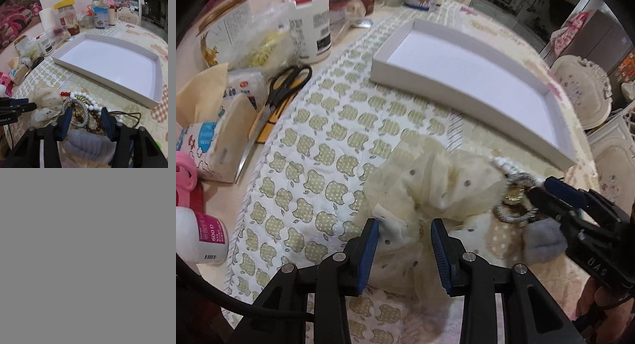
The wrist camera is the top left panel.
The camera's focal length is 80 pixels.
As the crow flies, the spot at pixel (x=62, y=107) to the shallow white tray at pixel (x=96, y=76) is 9.8 cm.
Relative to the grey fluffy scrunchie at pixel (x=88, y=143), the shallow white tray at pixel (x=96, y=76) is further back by 8.4 cm.
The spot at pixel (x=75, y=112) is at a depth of 14.6 cm.
